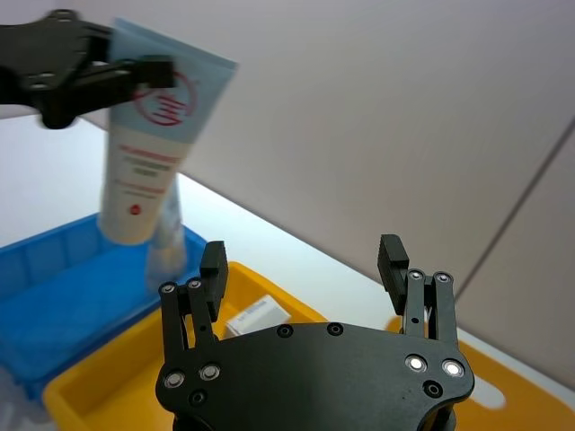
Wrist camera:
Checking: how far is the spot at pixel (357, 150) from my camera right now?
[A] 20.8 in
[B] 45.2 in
[A] 20.8 in
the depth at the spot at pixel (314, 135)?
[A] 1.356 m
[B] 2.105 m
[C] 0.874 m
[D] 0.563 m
[D] 0.563 m
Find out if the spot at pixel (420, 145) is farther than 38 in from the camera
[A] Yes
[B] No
[B] No
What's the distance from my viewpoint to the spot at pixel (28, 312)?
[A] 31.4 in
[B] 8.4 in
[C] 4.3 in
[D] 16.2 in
[D] 16.2 in
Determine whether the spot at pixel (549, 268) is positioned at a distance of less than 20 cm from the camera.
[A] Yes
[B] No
[B] No
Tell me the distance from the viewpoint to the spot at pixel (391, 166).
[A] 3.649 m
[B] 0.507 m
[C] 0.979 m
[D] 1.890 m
[B] 0.507 m
